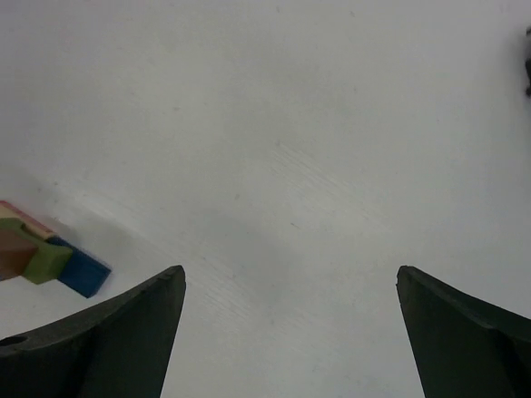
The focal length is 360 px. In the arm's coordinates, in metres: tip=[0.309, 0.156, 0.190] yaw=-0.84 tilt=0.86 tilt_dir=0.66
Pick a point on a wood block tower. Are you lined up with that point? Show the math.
Wood block tower: pixel (41, 255)
Where the gripper would land if lowered straight down: (279, 238)
Gap right in the image ≈ -0.197 m
Gap up in the image ≈ -0.010 m
Image right, in the arm's axes = (cos(yaw), sin(yaw)) = (cos(-0.84), sin(-0.84)) = (0.667, -0.745)
Image up, in the arm's axes = (-sin(yaw), cos(yaw)) = (0.745, 0.667)
Move = gap right × image right + gap up × image up = -0.197 × (0.667, -0.745) + (-0.010) × (0.745, 0.667) = (-0.139, 0.140) m
Goal = tip + move = (0.309, 0.156) + (-0.139, 0.140) = (0.170, 0.296) m
Length of the move = √((-0.139)² + 0.140²) = 0.197 m
Lined up (within 0.02 m)? 0.197 ≥ 0.02, so no
